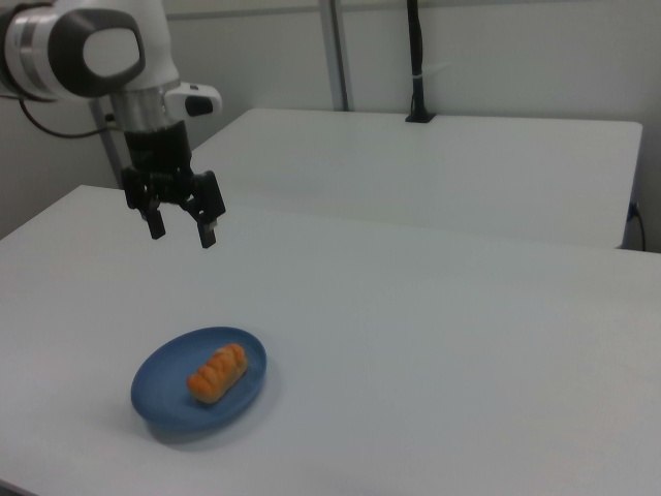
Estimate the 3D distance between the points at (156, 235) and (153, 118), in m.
0.193
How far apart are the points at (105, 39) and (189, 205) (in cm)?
23.0
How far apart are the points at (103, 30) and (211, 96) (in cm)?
15.3
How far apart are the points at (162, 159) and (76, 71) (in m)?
0.162
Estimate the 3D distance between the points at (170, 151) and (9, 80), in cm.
18.8
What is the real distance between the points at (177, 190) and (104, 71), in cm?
19.1
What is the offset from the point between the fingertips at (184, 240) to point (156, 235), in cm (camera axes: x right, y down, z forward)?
-4.2, -0.7, 1.3
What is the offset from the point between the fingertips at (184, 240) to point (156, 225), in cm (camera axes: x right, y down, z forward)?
-4.1, -2.0, 1.1
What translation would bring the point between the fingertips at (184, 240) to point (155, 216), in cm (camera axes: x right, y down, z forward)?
-4.2, -3.3, 0.7
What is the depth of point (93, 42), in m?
0.636
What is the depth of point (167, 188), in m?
0.800
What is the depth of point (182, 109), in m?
0.755
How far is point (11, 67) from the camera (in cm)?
65.8
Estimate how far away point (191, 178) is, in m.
0.792
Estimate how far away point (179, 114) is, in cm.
75.5
